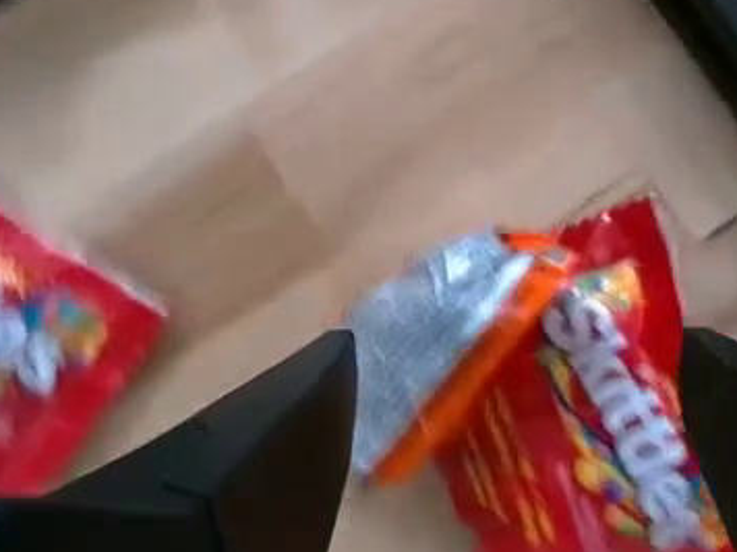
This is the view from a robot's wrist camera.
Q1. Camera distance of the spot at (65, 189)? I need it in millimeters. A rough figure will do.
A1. around 171 millimeters

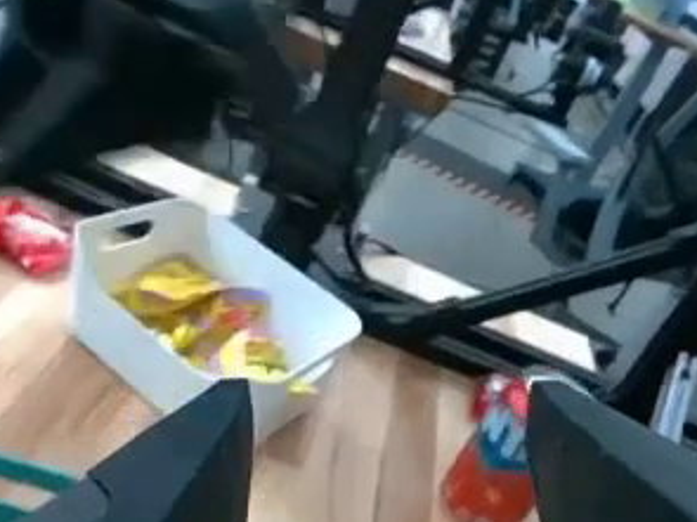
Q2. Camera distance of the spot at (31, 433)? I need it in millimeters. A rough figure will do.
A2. around 477 millimeters

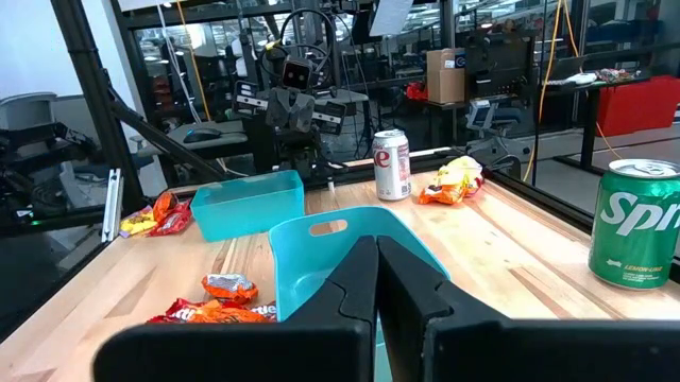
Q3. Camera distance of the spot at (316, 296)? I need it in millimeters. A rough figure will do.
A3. around 67 millimeters

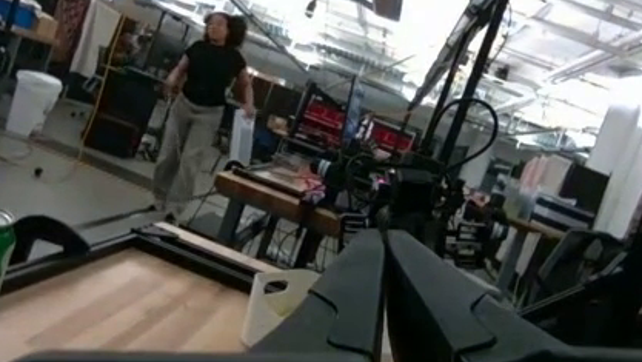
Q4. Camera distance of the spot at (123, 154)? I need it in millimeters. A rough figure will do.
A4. around 5696 millimeters

